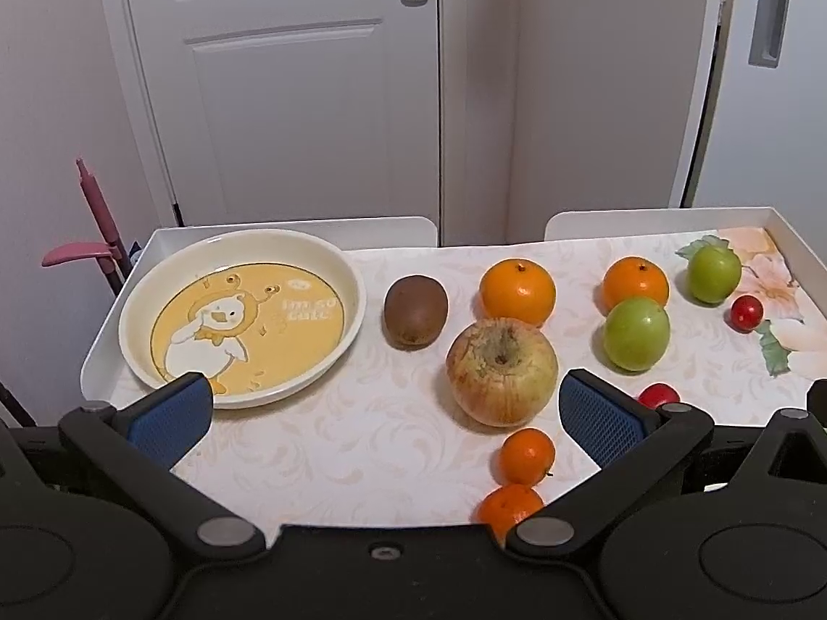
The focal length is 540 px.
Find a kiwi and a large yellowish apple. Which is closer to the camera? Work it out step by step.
Kiwi: pixel (415, 308), depth ≈ 41.4 cm
Large yellowish apple: pixel (500, 364), depth ≈ 33.1 cm
Comparison: 33.1 < 41.4
Closer to the camera: large yellowish apple
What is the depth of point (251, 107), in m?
1.34
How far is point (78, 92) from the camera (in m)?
1.06
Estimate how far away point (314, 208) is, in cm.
153.2
